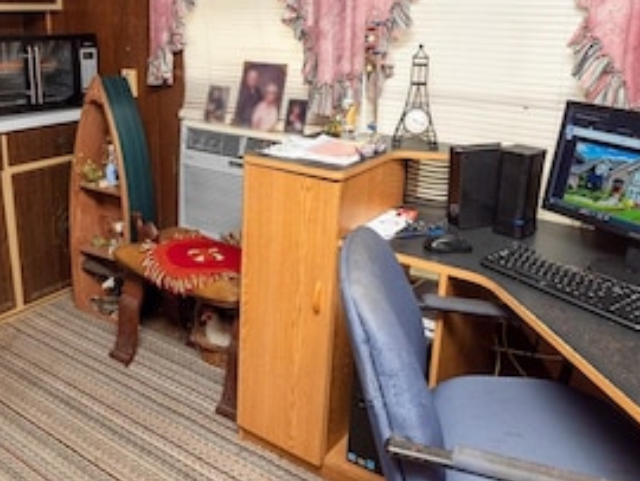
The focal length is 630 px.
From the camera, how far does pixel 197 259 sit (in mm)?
2549

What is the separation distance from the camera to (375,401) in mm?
1162

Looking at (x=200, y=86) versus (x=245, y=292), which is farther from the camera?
(x=200, y=86)

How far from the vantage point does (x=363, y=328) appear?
1.14 metres

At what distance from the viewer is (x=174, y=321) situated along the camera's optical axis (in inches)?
119

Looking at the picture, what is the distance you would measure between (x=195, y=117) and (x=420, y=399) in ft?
6.58

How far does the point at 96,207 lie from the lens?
121 inches

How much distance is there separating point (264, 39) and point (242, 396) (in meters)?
1.42

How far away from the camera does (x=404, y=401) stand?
1.15m

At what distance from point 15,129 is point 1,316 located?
0.90 m

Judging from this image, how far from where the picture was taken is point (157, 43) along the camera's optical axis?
2787 mm

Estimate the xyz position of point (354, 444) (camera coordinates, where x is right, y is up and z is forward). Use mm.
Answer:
(93, -611, 2065)

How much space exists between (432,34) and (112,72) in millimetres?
1733

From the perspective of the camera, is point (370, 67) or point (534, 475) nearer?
point (534, 475)

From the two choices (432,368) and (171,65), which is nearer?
(432,368)

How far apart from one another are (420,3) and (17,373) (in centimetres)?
215

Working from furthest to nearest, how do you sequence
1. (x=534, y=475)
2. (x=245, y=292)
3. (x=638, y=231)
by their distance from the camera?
(x=245, y=292) → (x=638, y=231) → (x=534, y=475)

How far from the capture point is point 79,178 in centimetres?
294

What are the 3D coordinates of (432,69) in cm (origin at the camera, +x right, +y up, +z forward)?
(39, 62, 222)

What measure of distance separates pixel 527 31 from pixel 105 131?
6.41 ft

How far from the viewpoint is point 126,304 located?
2.67m

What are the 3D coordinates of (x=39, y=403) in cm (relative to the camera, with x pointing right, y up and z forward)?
(-108, -60, 241)

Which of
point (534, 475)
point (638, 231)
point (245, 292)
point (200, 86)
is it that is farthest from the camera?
point (200, 86)
